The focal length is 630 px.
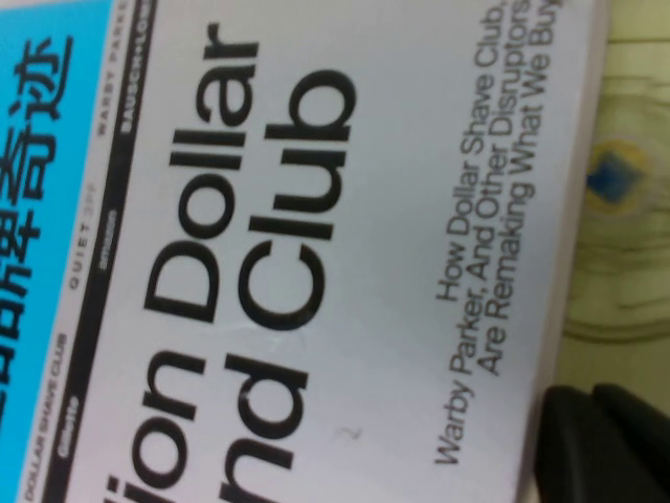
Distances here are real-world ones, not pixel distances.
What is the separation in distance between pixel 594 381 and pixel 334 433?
0.181 feet

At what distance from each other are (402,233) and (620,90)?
60 millimetres

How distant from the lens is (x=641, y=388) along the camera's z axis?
129 millimetres

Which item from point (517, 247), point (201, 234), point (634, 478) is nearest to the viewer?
point (634, 478)

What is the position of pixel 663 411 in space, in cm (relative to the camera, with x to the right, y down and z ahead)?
(6.5, 2.9, 12.7)

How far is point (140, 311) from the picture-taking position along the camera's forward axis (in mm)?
152

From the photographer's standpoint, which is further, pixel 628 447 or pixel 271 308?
pixel 271 308

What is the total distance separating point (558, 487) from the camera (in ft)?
0.309

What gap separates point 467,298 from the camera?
0.380 ft

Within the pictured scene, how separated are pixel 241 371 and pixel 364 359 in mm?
29

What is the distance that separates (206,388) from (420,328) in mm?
51

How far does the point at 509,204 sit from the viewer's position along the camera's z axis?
0.115m

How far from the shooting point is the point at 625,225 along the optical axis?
135mm

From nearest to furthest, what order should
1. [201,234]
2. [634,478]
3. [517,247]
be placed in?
1. [634,478]
2. [517,247]
3. [201,234]

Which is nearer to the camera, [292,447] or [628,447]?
[628,447]

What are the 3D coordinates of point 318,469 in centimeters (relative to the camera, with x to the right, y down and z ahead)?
(-0.3, 4.1, 12.6)

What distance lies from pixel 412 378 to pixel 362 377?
0.010m

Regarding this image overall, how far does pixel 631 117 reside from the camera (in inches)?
5.39

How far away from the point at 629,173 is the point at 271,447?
0.311ft

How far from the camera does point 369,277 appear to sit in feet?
0.409

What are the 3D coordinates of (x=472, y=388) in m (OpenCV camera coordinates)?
(0.025, 0.022, 0.114)

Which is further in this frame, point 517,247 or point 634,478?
point 517,247

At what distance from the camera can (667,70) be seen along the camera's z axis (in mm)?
135
